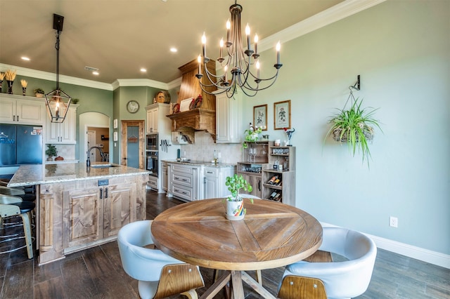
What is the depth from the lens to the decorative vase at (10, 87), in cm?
478.9
